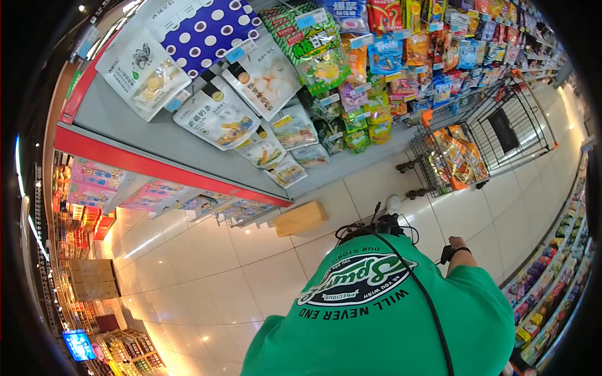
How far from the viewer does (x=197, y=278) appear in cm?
174.7

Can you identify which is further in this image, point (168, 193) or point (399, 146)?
point (399, 146)

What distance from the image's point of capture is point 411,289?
229 mm

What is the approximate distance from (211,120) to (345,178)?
1053 mm

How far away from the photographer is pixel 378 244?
411 millimetres

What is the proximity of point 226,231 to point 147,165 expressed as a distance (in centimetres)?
134.9

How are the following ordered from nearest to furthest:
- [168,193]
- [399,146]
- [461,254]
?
[461,254] → [168,193] → [399,146]

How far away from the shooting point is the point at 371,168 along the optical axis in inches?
53.93

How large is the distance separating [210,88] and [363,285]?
65.7 centimetres

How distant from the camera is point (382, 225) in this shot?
1.866 ft

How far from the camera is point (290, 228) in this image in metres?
1.346

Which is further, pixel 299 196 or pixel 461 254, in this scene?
pixel 299 196

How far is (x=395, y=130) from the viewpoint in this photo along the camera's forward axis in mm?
1227

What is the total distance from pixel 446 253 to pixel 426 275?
1.049 feet

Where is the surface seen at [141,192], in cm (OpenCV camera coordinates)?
(-67.6, -0.8, 56.5)

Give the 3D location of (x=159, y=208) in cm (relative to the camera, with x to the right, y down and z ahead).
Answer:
(-72.5, 7.0, 74.1)

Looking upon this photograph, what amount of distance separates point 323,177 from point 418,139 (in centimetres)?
73.7

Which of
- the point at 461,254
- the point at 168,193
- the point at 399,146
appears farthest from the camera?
the point at 399,146

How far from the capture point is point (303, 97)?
0.932 meters

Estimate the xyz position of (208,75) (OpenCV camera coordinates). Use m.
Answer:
(-0.322, -0.387, 0.479)

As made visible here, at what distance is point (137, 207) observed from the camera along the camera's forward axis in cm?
67.2

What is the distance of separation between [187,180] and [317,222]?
0.925 meters
